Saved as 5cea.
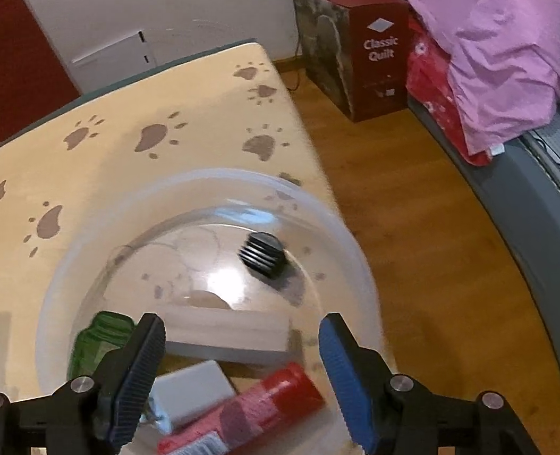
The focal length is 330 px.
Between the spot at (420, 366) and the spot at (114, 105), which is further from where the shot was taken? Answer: The spot at (420, 366)
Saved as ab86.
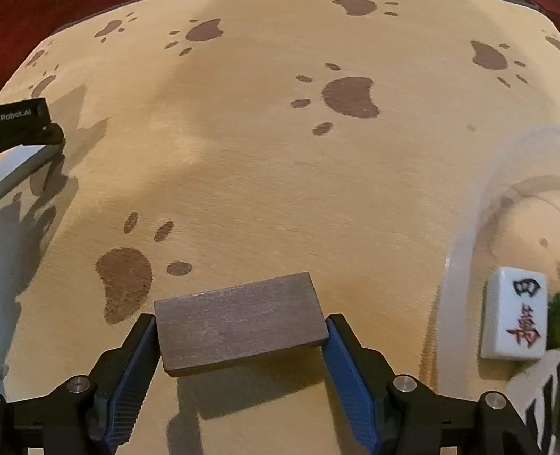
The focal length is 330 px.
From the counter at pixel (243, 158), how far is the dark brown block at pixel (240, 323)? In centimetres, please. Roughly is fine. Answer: 11 centimeters
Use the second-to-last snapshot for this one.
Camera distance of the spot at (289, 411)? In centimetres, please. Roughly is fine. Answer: 14 centimeters
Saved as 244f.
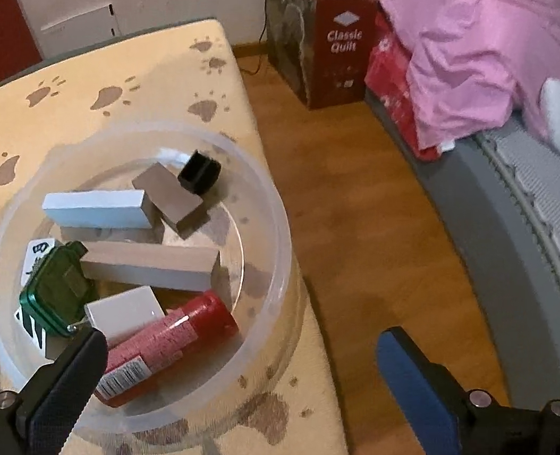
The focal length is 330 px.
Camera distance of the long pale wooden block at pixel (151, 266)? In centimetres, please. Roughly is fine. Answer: 19 centimeters
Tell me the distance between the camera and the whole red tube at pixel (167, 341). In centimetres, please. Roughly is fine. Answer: 16 centimeters
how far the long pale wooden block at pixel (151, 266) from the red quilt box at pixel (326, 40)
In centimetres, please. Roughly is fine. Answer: 123 centimeters
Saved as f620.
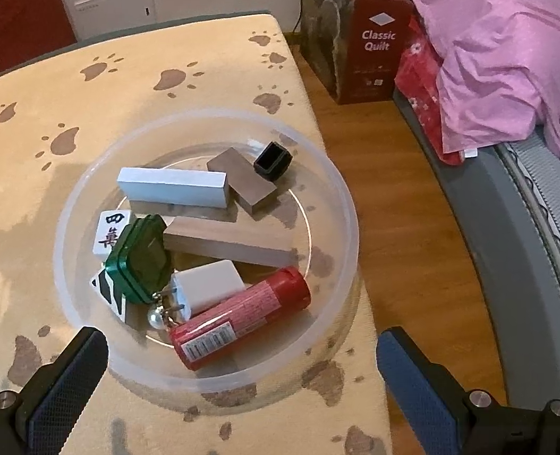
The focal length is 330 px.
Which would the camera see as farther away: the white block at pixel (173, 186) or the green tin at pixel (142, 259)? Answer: The white block
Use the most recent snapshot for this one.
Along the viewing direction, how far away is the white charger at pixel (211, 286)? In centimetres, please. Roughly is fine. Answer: 21 centimeters
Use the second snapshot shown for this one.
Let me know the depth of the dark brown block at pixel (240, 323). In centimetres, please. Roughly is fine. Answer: 11 centimeters
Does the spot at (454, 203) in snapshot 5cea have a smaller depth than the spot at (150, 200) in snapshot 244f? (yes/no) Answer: No
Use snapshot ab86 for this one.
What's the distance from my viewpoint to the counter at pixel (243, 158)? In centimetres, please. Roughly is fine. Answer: 19 centimeters
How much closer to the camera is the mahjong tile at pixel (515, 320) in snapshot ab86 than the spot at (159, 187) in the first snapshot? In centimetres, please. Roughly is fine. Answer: 13 centimeters
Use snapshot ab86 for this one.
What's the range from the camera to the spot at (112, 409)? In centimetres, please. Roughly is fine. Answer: 6 centimeters
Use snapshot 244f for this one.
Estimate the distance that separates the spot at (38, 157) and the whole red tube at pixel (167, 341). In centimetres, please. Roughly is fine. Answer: 26 centimeters
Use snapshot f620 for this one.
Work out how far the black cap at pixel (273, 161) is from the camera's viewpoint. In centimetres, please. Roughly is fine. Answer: 27 centimeters
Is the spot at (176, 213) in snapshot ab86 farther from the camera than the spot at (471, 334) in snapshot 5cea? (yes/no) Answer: No
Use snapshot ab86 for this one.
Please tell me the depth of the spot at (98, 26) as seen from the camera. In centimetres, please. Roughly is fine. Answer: 34 centimeters
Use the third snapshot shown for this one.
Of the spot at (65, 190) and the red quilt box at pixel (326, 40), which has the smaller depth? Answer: The spot at (65, 190)
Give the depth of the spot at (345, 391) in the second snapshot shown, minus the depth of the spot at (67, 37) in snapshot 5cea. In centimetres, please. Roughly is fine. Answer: -109 centimeters
